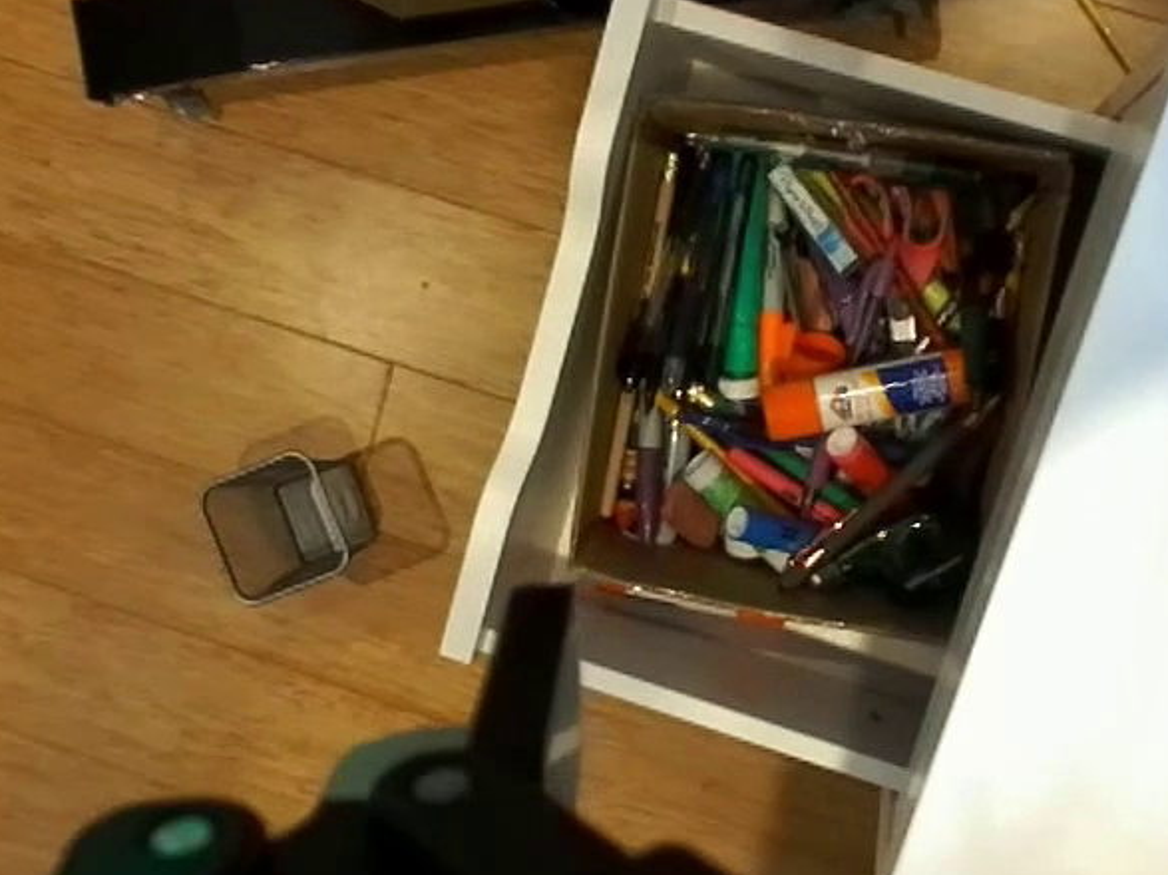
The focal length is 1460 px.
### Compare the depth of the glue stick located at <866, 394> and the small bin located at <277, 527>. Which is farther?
The small bin

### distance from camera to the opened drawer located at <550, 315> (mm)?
694 mm

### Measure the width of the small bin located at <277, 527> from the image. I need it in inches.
4.9 in

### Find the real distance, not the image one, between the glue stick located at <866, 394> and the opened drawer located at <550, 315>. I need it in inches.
6.4 in

